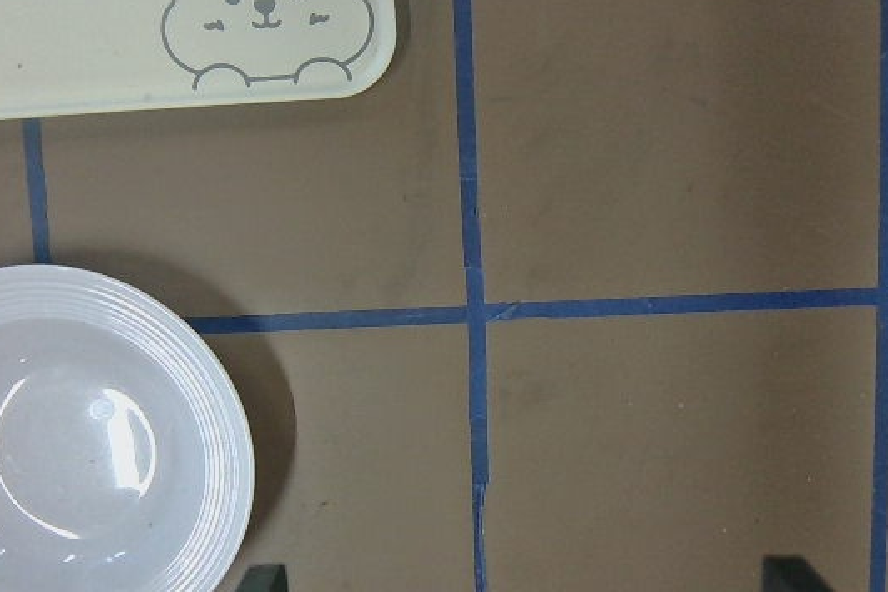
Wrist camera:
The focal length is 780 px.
[request] Hey, is the plate seen at (89, 464) within 40 inches of your fingertips right now?
[reply] yep
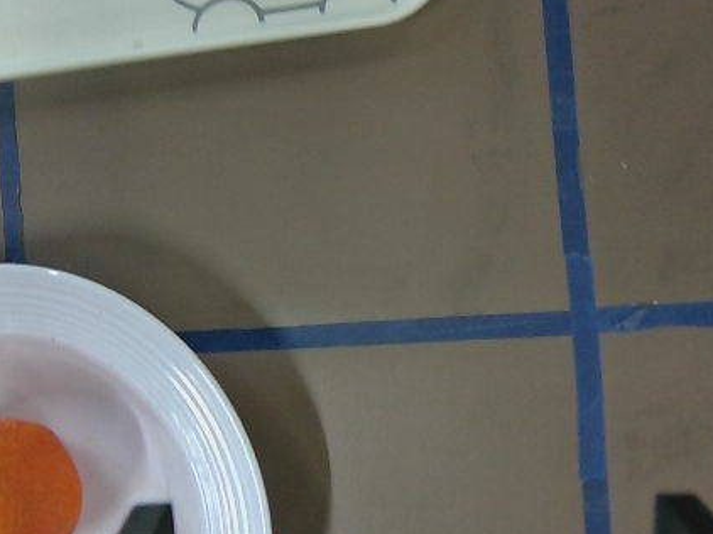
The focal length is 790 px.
[request] Hey, is the plate seen at (34, 343) within 20 inches of your fingertips right now?
[reply] yep
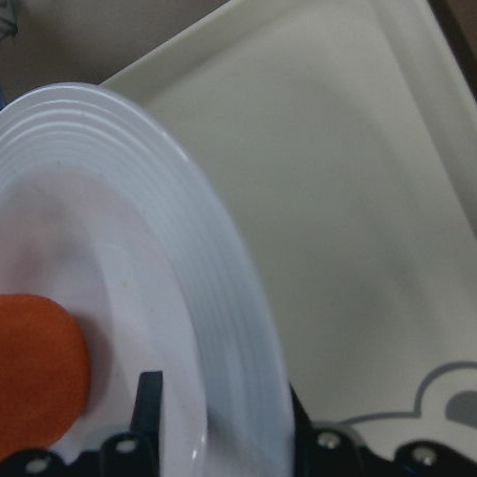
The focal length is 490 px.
[request] Hey, is the plate seen at (81, 207) within 7.6 inches of your fingertips right now?
[reply] yep
